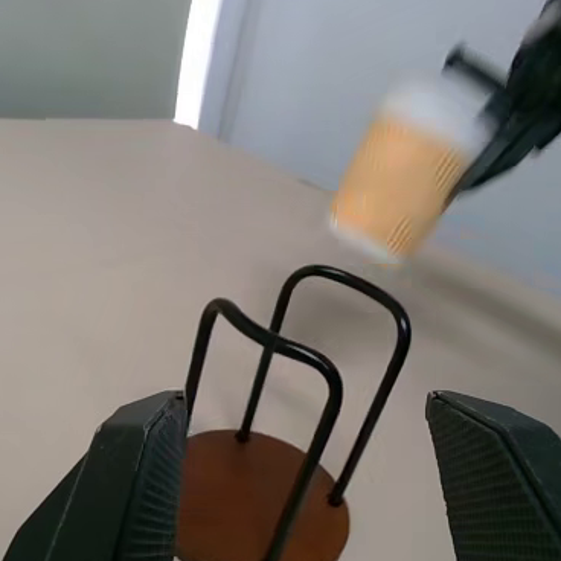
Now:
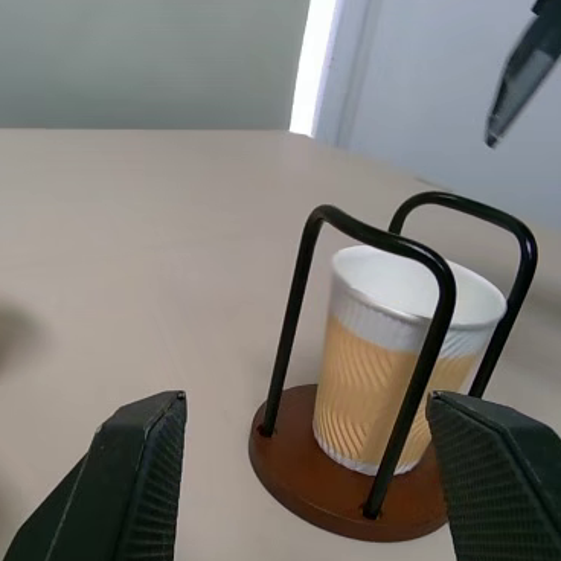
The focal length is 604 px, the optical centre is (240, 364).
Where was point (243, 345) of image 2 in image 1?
[138, 387]
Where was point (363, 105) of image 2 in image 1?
[246, 96]
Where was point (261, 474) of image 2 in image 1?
hidden
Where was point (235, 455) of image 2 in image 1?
hidden
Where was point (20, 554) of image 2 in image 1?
on the gripper
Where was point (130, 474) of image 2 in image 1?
on the gripper
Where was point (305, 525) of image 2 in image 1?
out of view
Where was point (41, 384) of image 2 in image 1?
out of view
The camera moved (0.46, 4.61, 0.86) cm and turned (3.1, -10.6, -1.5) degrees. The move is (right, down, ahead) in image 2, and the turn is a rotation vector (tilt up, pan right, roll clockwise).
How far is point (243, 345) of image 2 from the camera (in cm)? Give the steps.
Match in image 1: (138, 387)
Lens distortion: small
Without the rotation = (138, 387) rotated by (-3.1, 10.6, 1.5) degrees = (250, 418)
Parallax in y = 418 - 345 = 73 px
Pixels from centre = 418 - 364 = 54 px
Depth = (focal length * move down - pixels from centre * move ahead) / parallax = (604 * 4.61 - 54 * 0.86) / 73 = (2784.44 - 46.44) / 73 = 2738 / 73 = 37.5 cm
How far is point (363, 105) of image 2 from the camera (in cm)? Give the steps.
Match in image 1: (246, 96)
Lens distortion: small
Without the rotation = (246, 96) rotated by (-3.1, 10.6, 1.5) degrees = (365, 131)
Parallax in y = 131 - 105 = 26 px
Pixels from centre = 131 - 364 = -233 px
Depth = (focal length * move down - pixels from centre * move ahead) / parallax = (604 * 4.61 - (-233) * 0.86) / 26 = (2784.44 - (-200.38)) / 26 = 2984.82 / 26 = 114.8 cm
